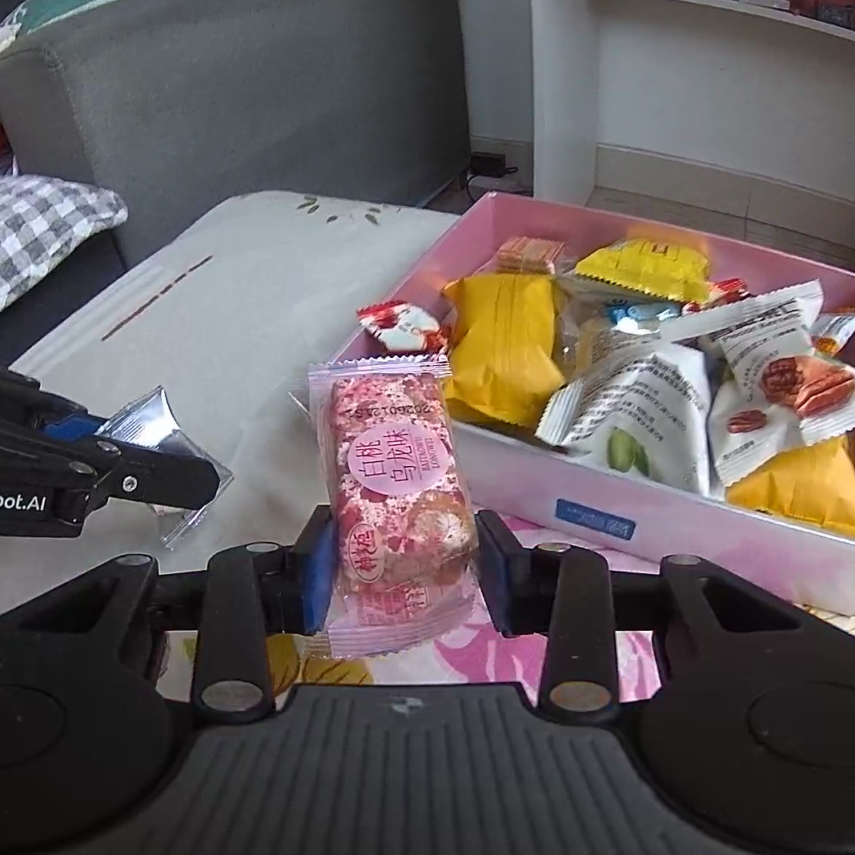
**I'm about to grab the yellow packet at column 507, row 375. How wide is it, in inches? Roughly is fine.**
Close to 2 in.

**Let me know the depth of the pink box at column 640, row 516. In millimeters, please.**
Roughly 201 mm from the viewpoint.

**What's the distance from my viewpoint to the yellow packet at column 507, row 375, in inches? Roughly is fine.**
Somewhere near 10 in.

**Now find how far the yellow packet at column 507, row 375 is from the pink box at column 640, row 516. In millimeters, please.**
About 83 mm, straight-line.

